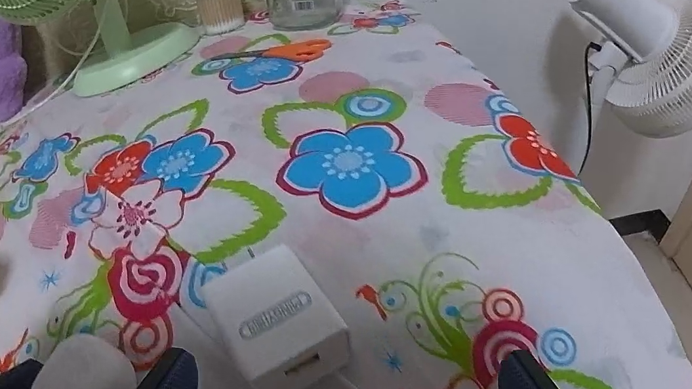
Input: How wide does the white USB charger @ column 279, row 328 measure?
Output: approx. 1.5 inches
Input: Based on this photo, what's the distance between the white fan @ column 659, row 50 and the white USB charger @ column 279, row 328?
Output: approx. 23.4 inches
